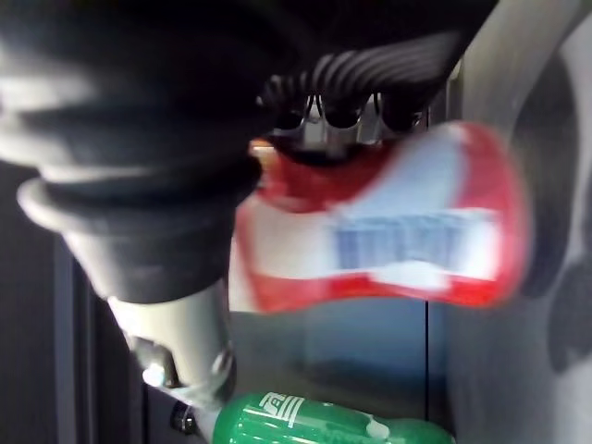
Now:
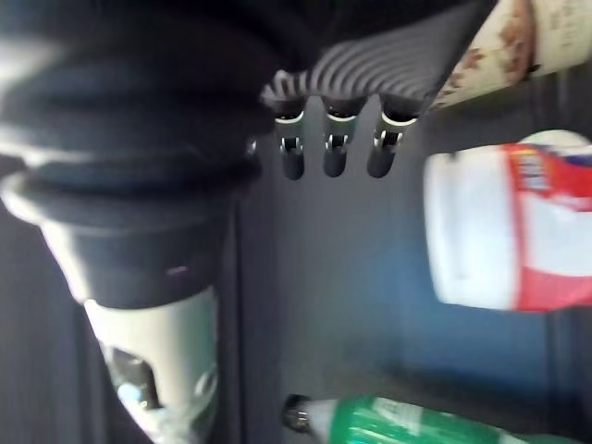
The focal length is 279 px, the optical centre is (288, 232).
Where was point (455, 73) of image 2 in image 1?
hidden
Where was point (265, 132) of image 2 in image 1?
on the gripper
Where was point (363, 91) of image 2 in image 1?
on the gripper
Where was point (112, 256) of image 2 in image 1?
on the gripper
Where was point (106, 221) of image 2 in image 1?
on the gripper
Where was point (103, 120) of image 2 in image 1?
on the gripper
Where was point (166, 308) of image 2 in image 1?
on the gripper
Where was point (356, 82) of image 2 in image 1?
on the gripper
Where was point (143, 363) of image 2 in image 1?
on the gripper
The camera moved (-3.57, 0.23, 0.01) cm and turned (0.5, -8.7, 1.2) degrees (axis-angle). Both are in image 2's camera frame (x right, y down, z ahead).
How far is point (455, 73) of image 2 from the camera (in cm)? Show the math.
Same point in image 1: hidden, so can't triangulate
Depth by eye: about 18.1 cm
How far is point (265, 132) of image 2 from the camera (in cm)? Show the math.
Same point in image 1: it moves with the camera, so can't triangulate
Depth by eye: about 6.1 cm
